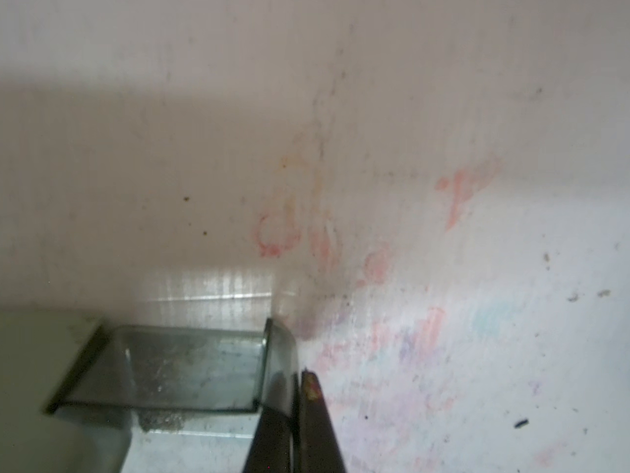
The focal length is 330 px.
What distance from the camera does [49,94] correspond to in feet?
0.228

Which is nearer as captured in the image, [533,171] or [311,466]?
[311,466]

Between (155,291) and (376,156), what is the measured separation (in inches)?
2.97

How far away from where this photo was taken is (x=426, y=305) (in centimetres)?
11.4

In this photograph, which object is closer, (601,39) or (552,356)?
(601,39)

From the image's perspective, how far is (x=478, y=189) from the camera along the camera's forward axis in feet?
0.319

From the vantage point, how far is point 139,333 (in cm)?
9.8

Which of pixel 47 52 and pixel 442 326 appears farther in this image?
pixel 442 326

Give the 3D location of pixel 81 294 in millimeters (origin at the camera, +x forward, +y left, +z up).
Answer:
(95, 70, -16)

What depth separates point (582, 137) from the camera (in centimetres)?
9.5

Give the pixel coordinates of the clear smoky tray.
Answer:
(181, 368)

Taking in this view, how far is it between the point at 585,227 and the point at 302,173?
8.8 centimetres

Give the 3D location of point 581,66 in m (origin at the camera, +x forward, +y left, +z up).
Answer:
(0.086, -0.067, 0.041)

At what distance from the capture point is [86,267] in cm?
9.1

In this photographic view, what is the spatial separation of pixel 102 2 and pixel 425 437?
0.563 feet

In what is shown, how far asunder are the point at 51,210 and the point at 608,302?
17.6cm

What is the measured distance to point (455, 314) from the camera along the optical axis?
0.383 ft

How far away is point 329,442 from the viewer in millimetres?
75
